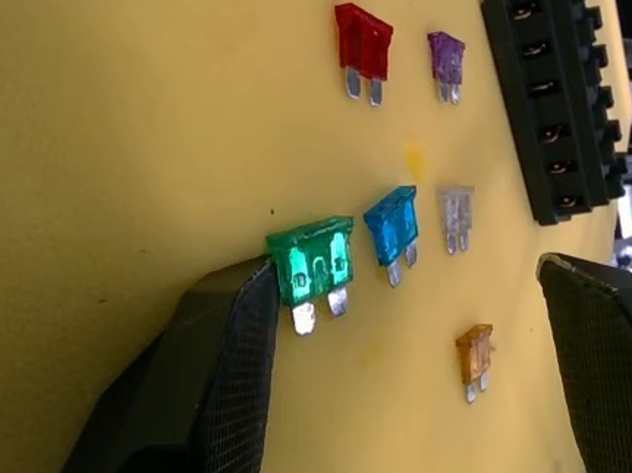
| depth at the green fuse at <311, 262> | 3.9 in |
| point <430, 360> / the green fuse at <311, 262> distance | 2.2 in |
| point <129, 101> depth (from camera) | 3.0 in |
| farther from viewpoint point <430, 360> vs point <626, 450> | Point <430, 360> |
